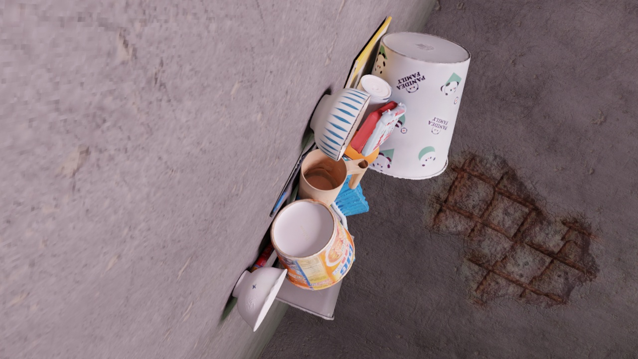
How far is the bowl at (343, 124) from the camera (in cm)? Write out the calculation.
Edges: (357, 89), (325, 154)
Actual size parallel to the image plane ≈ 11.4 cm
Apparent size = sqrt((357 - 325)^2 + (154 - 89)^2) = 72 px
Focal length ≈ 460 px
Distance from the camera = focal length * actual size / apparent size = 460 * 11.4 / 72 = 72.8 cm
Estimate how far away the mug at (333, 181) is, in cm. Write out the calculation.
Edges: (300, 169), (359, 183)
Actual size parallel to the image plane ≈ 11.4 cm
Apparent size = sqrt((359 - 300)^2 + (183 - 169)^2) = 61 px
Distance from the camera = focal length * actual size / apparent size = 460 * 11.4 / 61 = 86.0 cm
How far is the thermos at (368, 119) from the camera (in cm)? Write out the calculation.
Edges: (380, 78), (364, 159)
Actual size parallel to the image plane ≈ 17.1 cm
Apparent size = sqrt((380 - 364)^2 + (159 - 78)^2) = 83 px
Distance from the camera = focal length * actual size / apparent size = 460 * 17.1 / 83 = 94.8 cm
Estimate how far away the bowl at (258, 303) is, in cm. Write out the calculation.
Edges: (285, 269), (252, 330)
Actual size parallel to the image plane ≈ 12.1 cm
Apparent size = sqrt((285 - 252)^2 + (330 - 269)^2) = 69 px
Distance from the camera = focal length * actual size / apparent size = 460 * 12.1 / 69 = 80.7 cm
